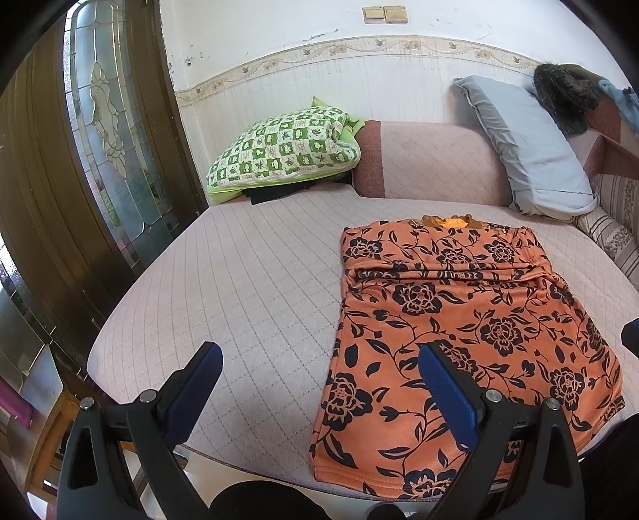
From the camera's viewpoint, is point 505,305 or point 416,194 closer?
point 505,305

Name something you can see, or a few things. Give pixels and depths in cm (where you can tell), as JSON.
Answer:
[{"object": "dark wooden door", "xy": [104, 160]}, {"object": "smooth grey pillow", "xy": [527, 152]}, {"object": "bed", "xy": [248, 280], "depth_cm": 46.2}]

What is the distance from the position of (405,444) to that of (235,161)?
787 mm

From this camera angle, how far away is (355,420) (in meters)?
0.228

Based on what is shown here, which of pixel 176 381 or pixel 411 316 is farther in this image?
pixel 411 316

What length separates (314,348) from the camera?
32.1 cm

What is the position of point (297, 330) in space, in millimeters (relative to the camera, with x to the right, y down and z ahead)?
(-31, 80, 349)

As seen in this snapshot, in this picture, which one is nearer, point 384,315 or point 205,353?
point 205,353

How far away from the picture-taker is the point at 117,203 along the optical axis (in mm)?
721

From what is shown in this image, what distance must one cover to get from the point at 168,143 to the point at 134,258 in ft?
1.894

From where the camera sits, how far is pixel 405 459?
0.187 m

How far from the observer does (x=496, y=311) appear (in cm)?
30.9

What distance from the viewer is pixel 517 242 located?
1.333ft

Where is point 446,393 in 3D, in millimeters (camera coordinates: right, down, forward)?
(50, 46, 78)

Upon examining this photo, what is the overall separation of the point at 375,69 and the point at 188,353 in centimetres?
108.6

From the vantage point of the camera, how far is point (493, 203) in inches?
24.10

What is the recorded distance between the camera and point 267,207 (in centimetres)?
70.9

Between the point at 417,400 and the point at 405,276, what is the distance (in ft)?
0.688
